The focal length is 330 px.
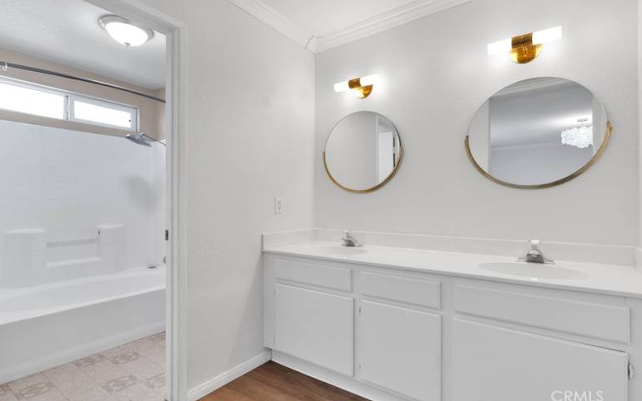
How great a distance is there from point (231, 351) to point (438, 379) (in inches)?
49.0

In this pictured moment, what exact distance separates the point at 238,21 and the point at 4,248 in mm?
2659

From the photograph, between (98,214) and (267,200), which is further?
(98,214)

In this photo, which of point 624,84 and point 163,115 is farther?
point 163,115

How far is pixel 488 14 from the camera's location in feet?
6.67

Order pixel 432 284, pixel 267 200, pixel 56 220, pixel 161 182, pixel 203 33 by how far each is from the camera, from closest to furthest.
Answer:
pixel 432 284, pixel 203 33, pixel 267 200, pixel 56 220, pixel 161 182

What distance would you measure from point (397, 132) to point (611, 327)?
5.19 feet

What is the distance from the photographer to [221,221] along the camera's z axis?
2.05 metres

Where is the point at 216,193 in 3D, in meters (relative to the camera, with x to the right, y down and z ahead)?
(-0.64, -0.04, 2.01)

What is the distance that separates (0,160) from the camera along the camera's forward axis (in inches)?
107

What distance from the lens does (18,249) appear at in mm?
2782

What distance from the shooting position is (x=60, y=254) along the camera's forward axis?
3.04 metres

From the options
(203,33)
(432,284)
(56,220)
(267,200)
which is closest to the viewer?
(432,284)

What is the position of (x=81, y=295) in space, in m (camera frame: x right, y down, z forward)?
(-2.21, 0.88, 3.05)

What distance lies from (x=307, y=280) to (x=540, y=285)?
1.25 metres

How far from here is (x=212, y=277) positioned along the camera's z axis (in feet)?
6.55

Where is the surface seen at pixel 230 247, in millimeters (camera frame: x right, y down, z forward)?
(-577, 298, 2095)

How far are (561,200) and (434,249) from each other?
30.0 inches

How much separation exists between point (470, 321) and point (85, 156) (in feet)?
11.7

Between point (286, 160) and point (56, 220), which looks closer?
point (286, 160)

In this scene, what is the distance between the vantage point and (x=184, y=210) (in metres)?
1.83

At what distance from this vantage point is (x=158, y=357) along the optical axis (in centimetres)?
238

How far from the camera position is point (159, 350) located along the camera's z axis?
2483mm
